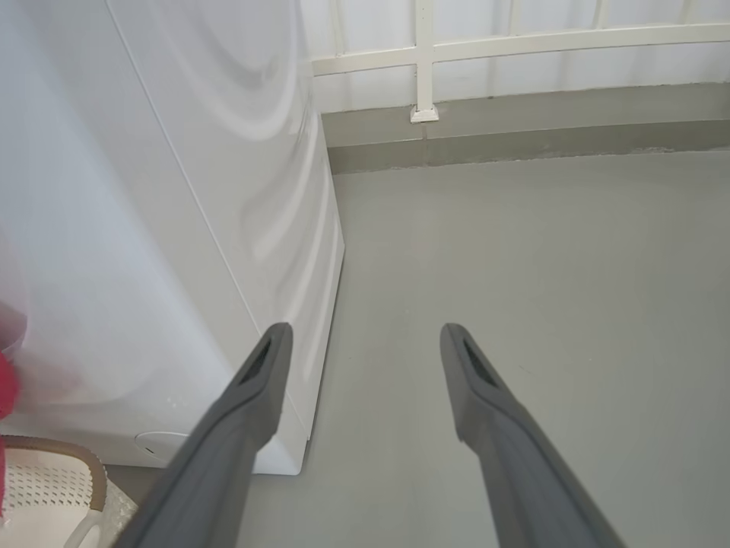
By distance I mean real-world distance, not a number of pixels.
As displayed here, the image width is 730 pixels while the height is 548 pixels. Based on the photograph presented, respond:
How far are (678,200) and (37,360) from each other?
0.975 m

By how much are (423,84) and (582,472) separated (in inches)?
32.50

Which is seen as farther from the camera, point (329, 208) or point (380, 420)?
point (329, 208)

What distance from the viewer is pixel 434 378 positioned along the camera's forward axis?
1.660 feet

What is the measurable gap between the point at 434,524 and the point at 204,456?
1.335 feet

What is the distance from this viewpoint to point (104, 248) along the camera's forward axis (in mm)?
192

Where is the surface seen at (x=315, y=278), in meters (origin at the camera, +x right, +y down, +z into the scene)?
(-0.066, 0.007, 0.495)

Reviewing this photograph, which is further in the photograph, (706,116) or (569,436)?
(706,116)

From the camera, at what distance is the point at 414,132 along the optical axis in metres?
0.899

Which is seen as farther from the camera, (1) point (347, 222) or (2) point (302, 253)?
(1) point (347, 222)

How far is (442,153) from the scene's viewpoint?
34.99 inches

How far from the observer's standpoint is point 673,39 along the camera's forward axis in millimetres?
825

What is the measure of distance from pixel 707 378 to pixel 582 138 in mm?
589

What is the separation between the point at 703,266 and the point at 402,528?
600mm

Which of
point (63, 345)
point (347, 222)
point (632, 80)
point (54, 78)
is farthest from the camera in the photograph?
point (632, 80)

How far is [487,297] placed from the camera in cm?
60.1

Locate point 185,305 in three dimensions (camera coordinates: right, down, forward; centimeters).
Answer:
(-10.8, 1.9, 22.2)

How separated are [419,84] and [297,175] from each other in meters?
0.603

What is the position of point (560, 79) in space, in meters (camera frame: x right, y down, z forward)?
(0.511, -0.509, 0.982)

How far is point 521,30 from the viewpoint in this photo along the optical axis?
875 mm

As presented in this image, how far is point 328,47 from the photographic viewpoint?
896 mm

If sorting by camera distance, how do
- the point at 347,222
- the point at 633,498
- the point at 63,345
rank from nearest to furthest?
the point at 63,345, the point at 633,498, the point at 347,222

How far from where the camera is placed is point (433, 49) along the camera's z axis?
2.771 ft
